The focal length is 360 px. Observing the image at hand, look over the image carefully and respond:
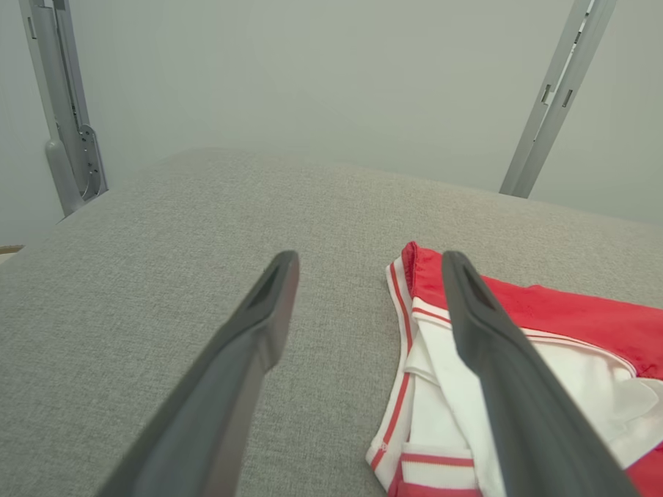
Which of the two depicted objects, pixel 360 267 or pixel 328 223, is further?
pixel 328 223

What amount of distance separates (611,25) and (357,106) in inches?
20.12

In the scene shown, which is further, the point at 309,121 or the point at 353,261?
the point at 309,121

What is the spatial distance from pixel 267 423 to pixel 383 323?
10.2cm

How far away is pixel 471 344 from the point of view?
0.256 feet

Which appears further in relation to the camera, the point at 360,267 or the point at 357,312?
the point at 360,267

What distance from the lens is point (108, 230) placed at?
32.6 cm

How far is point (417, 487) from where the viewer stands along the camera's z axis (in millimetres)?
164

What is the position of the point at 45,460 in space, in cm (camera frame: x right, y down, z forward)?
(-14.2, 10.6, 18.1)

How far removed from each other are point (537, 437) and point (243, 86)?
83.0 centimetres

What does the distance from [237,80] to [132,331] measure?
0.665 m

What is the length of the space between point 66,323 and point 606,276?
1.503ft

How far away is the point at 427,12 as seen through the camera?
0.647 m

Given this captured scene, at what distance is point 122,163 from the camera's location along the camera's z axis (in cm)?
89.6

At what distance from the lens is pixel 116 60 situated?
76.4 centimetres

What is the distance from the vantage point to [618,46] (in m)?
0.630

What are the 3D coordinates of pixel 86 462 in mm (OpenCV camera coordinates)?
(-122, 107, 182)

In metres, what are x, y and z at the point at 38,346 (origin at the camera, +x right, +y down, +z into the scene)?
(-0.178, 0.060, 0.224)

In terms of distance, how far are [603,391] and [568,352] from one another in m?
0.031

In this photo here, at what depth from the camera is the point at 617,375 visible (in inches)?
8.17

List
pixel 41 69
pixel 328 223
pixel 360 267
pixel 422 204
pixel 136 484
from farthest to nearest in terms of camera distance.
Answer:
pixel 41 69
pixel 422 204
pixel 328 223
pixel 360 267
pixel 136 484

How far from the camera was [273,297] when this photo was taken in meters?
0.085

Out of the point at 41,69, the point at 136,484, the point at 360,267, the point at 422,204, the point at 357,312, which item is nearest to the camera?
the point at 136,484
